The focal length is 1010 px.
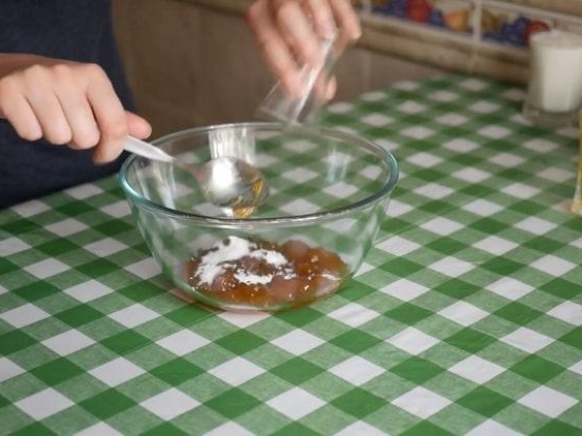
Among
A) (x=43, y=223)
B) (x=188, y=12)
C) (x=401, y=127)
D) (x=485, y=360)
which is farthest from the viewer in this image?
(x=188, y=12)

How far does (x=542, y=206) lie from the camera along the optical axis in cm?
131

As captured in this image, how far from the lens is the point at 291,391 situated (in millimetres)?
917

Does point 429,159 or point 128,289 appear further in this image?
point 429,159

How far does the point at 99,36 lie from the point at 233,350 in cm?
82

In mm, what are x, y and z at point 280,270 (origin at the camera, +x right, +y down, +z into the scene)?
(-11, 55, 1070)

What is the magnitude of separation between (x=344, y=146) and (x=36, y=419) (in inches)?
22.1

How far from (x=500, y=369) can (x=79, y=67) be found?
1.65 feet

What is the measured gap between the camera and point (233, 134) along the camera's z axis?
1.29 m

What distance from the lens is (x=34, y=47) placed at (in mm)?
1515

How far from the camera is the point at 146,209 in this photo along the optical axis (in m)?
1.05

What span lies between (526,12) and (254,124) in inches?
28.0

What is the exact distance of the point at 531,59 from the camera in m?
1.63

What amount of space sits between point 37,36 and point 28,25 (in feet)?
0.07

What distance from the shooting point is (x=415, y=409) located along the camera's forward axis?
89 cm

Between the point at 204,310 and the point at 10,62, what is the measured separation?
0.32m

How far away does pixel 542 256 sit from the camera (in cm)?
117

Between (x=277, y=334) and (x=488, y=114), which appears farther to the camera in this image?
(x=488, y=114)

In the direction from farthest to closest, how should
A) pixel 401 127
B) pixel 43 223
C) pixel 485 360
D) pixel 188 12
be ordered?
pixel 188 12 → pixel 401 127 → pixel 43 223 → pixel 485 360

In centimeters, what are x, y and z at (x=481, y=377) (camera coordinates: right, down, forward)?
(18, 15, 93)

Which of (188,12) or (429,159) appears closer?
(429,159)

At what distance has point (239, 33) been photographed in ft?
7.95

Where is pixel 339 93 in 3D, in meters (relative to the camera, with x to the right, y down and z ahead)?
(0.10, -0.27, 2.18)
